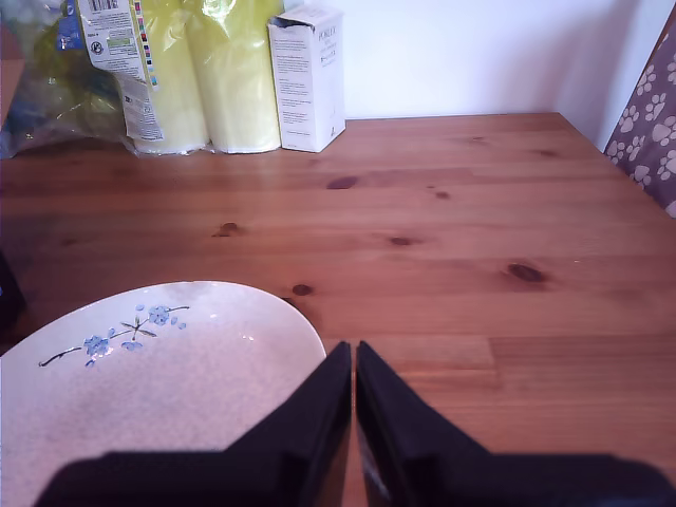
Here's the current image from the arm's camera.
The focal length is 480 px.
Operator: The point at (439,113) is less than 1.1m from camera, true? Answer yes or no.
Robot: yes
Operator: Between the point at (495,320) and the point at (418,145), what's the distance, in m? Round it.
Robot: 0.34
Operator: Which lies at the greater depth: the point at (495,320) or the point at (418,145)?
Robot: point at (418,145)
